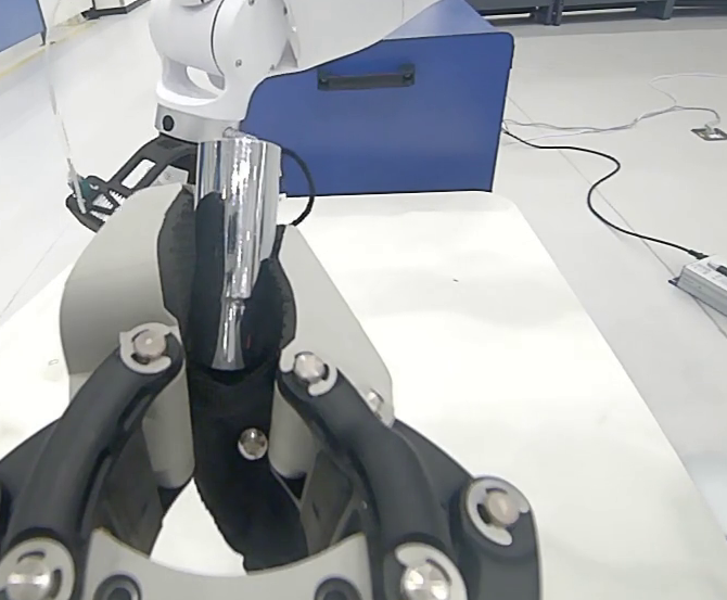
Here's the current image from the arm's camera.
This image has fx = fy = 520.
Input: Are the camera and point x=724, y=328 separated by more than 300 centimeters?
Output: no
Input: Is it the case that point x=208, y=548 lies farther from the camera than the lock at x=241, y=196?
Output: yes
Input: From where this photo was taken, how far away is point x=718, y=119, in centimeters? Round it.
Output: 266 centimeters
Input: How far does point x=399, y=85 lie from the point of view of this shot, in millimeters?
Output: 756 millimeters
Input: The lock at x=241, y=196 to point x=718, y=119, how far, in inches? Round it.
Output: 124 inches
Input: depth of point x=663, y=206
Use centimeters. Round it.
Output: 206 centimeters
